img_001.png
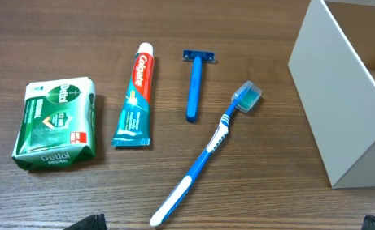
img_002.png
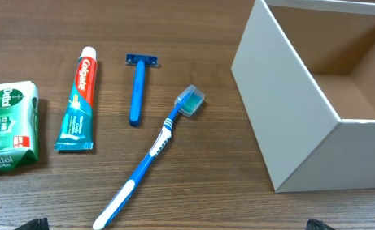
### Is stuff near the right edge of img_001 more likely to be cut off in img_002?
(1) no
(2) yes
(1)

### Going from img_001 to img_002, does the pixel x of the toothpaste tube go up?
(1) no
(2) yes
(1)

